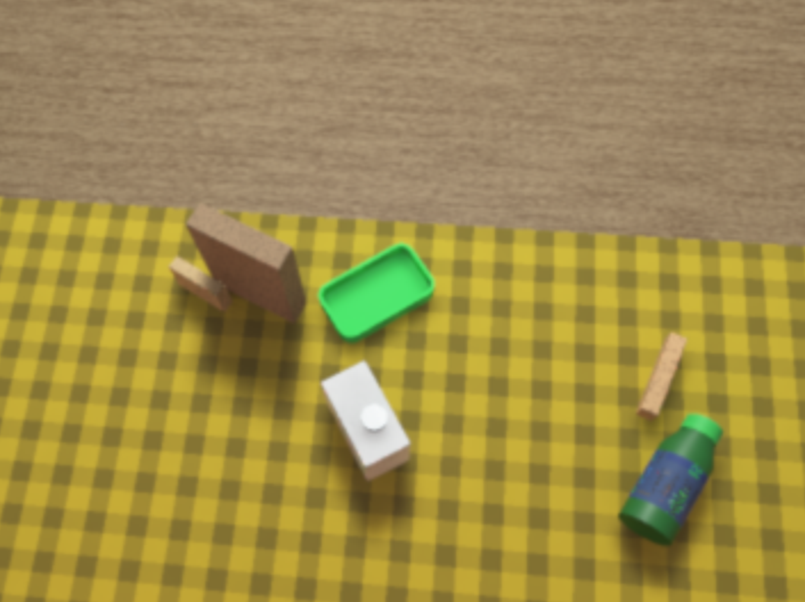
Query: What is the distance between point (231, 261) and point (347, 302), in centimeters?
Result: 11.9
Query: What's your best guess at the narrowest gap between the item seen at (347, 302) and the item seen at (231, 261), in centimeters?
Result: 1.2
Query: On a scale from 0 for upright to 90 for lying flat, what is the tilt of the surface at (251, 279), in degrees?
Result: 0
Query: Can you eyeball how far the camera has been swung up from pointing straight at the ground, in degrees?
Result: 23
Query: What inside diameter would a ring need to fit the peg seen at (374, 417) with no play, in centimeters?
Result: 1.9
